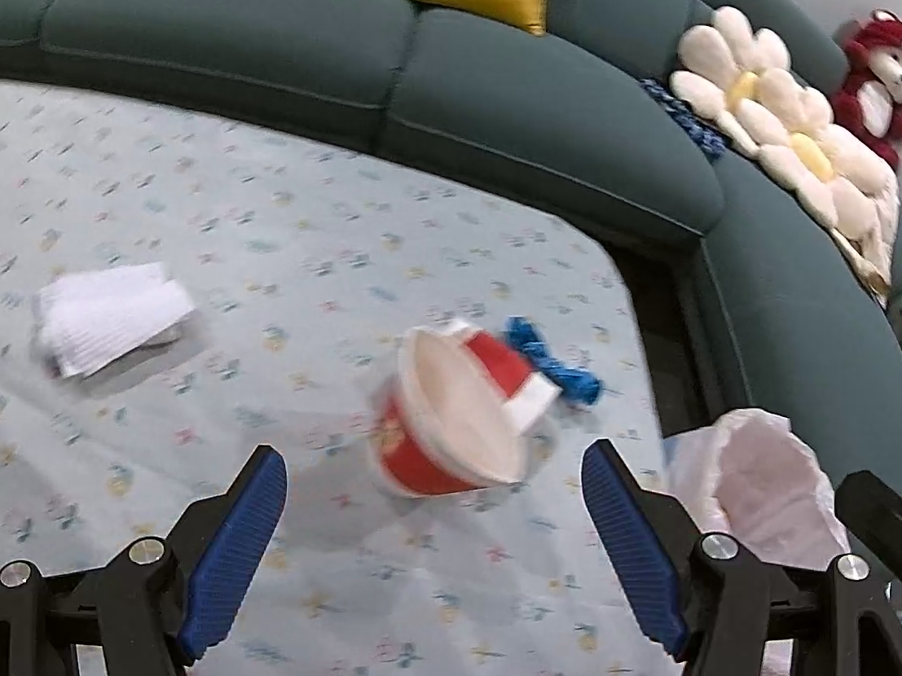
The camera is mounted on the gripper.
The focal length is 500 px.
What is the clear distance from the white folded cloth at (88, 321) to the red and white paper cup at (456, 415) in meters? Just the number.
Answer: 0.129
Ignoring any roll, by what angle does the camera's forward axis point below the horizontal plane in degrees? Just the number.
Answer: 49
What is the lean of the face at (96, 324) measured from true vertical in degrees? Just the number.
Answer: 85
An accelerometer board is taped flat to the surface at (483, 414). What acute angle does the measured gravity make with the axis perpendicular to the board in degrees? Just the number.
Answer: 9
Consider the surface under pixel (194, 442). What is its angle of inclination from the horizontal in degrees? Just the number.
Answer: 0
